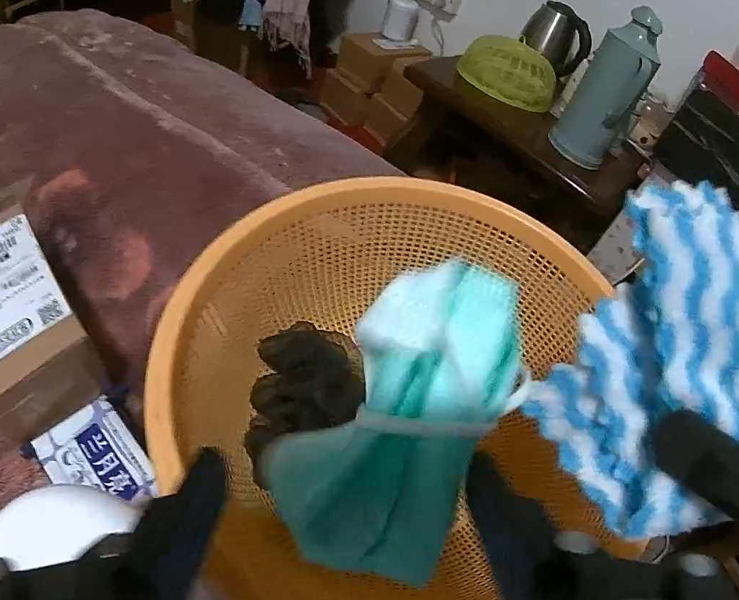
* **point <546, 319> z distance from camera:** 29.6 centimetres.
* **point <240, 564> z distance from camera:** 15.5 centimetres.
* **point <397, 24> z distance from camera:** 129.9 centimetres.
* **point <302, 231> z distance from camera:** 27.2 centimetres.
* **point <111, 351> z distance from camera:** 29.4 centimetres.
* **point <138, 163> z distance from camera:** 39.2 centimetres.
